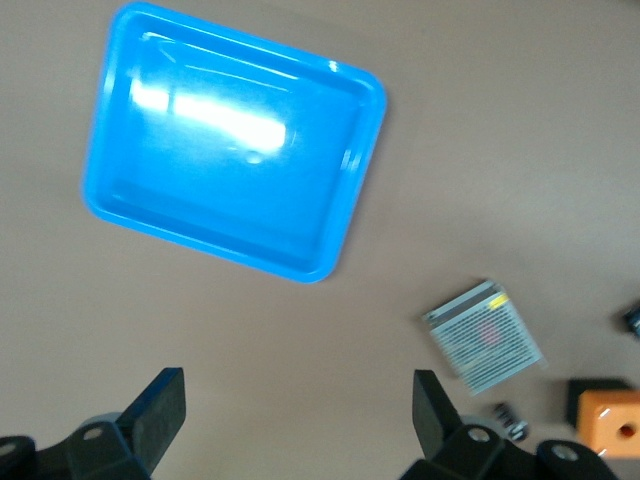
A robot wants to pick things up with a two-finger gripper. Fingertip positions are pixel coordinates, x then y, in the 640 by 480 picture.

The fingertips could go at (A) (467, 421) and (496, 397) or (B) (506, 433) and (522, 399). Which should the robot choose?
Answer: B

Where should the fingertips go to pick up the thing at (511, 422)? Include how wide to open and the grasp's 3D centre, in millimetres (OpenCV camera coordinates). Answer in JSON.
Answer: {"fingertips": [[508, 433], [513, 397]], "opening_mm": 55, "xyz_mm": [258, 235, 528]}

